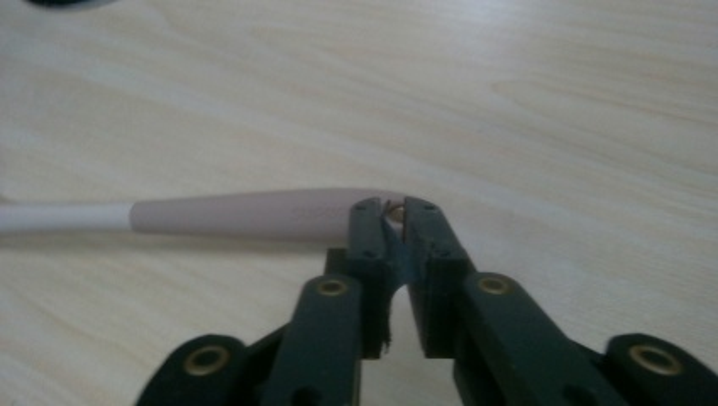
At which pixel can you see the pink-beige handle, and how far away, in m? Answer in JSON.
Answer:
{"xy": [244, 217], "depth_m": 0.162}

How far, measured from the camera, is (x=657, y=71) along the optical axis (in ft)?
0.567

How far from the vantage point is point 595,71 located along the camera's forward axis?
17.8 centimetres

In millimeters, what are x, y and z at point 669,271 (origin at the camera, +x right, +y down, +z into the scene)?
(120, 27, 141)

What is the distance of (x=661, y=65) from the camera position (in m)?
0.174

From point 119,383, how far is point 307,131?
14.0cm

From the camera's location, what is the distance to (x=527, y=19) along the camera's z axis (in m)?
0.196

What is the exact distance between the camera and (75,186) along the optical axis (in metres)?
0.197

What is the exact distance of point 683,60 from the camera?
0.568ft

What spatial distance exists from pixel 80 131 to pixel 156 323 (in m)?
0.129

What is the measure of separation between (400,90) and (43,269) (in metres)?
0.200

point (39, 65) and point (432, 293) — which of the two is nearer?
point (432, 293)

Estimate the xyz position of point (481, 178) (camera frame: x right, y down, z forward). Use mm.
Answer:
(56, -11, 166)

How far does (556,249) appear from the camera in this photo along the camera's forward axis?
0.492ft

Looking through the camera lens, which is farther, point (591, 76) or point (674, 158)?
point (591, 76)

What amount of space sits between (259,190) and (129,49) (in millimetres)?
143

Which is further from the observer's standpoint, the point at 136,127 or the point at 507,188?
the point at 136,127

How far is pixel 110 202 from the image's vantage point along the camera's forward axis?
0.623ft
